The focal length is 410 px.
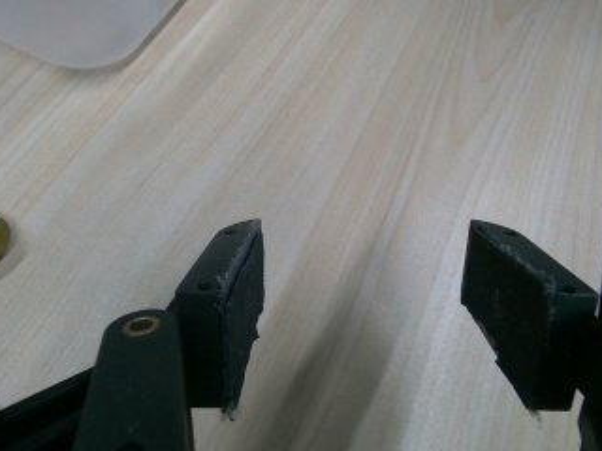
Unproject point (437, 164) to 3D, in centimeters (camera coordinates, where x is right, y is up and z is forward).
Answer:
(5.4, 2.4, 15.9)

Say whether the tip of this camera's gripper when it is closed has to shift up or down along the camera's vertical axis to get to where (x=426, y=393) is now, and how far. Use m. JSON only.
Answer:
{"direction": "down", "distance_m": 0.045}

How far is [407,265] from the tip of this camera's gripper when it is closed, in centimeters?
3.6

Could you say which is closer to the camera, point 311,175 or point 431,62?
point 311,175

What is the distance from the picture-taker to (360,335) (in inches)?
5.14

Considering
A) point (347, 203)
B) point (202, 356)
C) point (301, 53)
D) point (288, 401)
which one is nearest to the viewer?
point (202, 356)

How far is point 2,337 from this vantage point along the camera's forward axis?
0.396 ft

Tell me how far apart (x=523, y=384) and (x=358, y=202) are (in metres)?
0.087

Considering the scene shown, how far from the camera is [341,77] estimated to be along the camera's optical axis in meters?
0.170

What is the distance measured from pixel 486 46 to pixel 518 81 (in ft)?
0.077

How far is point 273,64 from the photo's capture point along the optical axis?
0.553 feet

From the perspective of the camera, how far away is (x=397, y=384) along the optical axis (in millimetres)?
126

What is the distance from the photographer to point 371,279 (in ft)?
0.454

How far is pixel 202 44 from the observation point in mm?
168

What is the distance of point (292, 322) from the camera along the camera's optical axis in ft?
0.427

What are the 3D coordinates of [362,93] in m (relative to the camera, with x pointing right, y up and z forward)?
(0.026, 0.055, 0.168)

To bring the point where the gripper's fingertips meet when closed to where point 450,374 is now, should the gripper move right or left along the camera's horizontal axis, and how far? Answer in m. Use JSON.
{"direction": "right", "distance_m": 0.031}

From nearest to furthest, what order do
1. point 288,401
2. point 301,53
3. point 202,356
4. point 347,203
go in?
point 202,356, point 288,401, point 347,203, point 301,53

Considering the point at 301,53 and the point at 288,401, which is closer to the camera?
the point at 288,401

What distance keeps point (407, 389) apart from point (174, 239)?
0.089 metres

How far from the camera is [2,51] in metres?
0.157

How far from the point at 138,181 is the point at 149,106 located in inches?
1.24

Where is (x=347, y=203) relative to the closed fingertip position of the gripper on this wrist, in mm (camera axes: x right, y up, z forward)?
(-1, 15, 36)

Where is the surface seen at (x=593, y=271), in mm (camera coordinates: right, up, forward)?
(112, -18, 148)

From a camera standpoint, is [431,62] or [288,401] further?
[431,62]

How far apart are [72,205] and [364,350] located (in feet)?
0.345

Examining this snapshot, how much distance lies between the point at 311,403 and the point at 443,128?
0.117m
